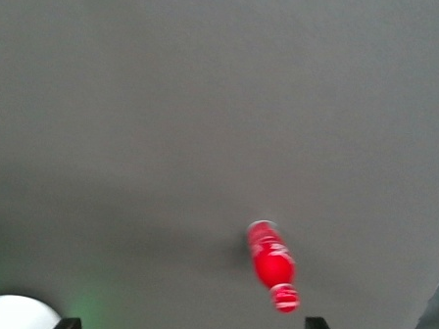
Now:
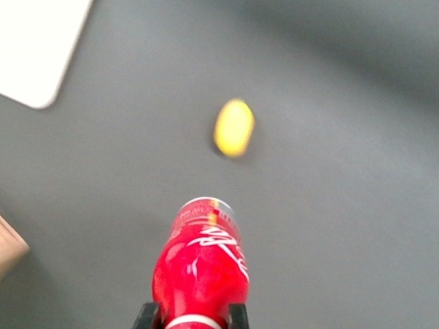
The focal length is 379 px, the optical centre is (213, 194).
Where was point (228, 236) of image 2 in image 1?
moved
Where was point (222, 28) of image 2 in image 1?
out of view
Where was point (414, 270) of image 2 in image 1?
[334, 55]
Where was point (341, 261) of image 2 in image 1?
[244, 60]
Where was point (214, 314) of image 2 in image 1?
moved
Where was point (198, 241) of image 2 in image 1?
moved
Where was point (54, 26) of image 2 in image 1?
out of view
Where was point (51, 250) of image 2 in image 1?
out of view
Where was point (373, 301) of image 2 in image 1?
[291, 102]
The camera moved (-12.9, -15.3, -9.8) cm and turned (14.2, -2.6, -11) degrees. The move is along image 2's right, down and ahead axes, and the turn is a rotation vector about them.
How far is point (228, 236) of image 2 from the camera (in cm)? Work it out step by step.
In image 1: it moved, so can't triangulate
Depth ≈ 19.3 cm
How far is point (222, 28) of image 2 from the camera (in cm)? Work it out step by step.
In image 1: out of view, so can't triangulate
Depth ≈ 61.5 cm
